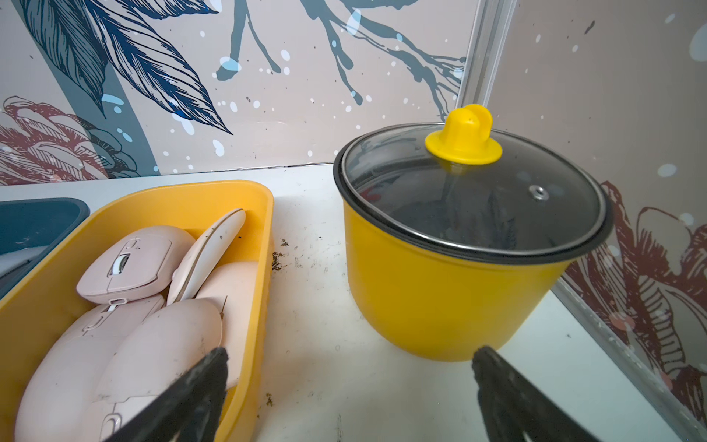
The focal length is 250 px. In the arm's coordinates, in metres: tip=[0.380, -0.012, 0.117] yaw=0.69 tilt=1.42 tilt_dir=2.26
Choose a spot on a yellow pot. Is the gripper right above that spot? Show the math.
Yellow pot: at (452, 291)
Going straight down, the gripper lands: below the image
Offset right in the image ≈ 0.054 m
Offset up in the image ≈ 0.040 m
Image right, in the arm's axes = (cos(yaw), sin(yaw)) = (cos(0.69), sin(0.69)) = (0.771, 0.637)
Image up, in the arm's axes = (-sin(yaw), cos(yaw)) = (-0.637, 0.771)
Move = offset right * image right + offset up * image up = 0.054 * (0.771, 0.637) + 0.040 * (-0.637, 0.771) = (0.016, 0.065) m
Target = tip + move = (0.380, -0.012) + (0.016, 0.065) = (0.396, 0.053) m
Distance to move = sqrt(0.016^2 + 0.065^2) = 0.067 m
Lined up (within 0.02 m)? 0.067 >= 0.02, so no
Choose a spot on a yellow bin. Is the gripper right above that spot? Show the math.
Yellow bin: at (264, 245)
Going straight down, the gripper lands: below the image
Offset right in the image ≈ -0.070 m
Offset up in the image ≈ 0.099 m
Image right, in the arm's axes = (cos(yaw), sin(yaw)) = (cos(0.69), sin(0.69)) = (0.771, 0.637)
Image up, in the arm's axes = (-sin(yaw), cos(yaw)) = (-0.637, 0.771)
Move = offset right * image right + offset up * image up = -0.070 * (0.771, 0.637) + 0.099 * (-0.637, 0.771) = (-0.117, 0.032) m
Target = tip + move = (0.380, -0.012) + (-0.117, 0.032) = (0.263, 0.020) m
Distance to move = sqrt((-0.117)^2 + 0.032^2) = 0.121 m
Lined up (within 0.02 m)? 0.121 >= 0.02, so no
